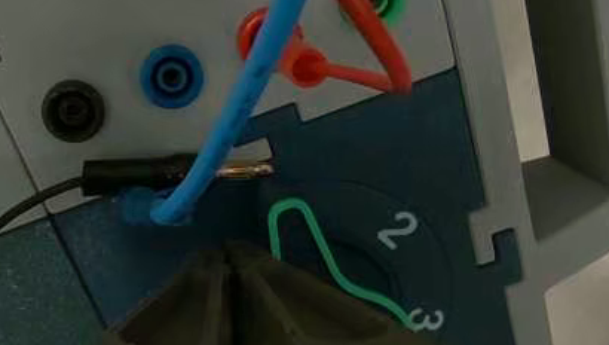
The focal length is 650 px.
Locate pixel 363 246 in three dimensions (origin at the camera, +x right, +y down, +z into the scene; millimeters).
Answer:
(14, 18, 168)

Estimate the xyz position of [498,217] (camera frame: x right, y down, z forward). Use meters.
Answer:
(0.047, 0.011, 0.174)

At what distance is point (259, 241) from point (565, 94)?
0.292 feet

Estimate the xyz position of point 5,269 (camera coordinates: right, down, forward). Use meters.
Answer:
(-0.072, 0.024, 0.146)

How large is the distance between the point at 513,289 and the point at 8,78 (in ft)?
0.454

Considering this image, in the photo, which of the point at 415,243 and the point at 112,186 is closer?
the point at 112,186

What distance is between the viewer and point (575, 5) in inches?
6.44

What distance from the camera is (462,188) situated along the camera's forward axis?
0.551 feet

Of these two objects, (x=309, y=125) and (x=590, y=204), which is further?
(x=590, y=204)

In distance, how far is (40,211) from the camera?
0.143 meters

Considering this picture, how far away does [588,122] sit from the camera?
178 mm

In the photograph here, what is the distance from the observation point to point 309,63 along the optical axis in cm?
12.5

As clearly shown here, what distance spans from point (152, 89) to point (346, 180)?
5.2cm

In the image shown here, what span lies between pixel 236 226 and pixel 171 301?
5.7cm

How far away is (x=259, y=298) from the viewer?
10.7 cm

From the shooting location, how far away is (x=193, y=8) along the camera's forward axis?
0.443 feet

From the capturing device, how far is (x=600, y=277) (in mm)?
302

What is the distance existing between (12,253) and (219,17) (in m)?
0.074

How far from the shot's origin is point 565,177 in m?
0.191

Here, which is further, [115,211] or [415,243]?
[415,243]
